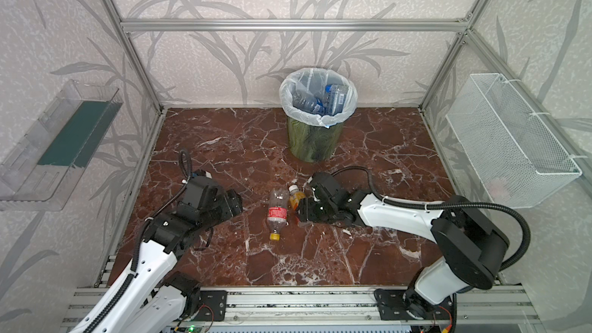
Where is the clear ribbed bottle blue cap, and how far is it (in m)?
(337, 93), 0.913 m
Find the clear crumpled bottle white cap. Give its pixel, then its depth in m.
(302, 99), 0.978 m
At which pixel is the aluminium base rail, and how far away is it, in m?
(218, 315), 0.733 m
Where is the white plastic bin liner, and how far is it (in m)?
(317, 77), 0.988 m
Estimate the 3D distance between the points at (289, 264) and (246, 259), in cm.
12.8
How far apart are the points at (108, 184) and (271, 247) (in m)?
0.58
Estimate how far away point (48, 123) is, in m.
0.69
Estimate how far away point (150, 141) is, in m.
1.18
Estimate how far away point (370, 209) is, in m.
0.60
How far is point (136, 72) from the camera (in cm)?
109.3
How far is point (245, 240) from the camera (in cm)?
86.9
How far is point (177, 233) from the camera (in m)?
0.52
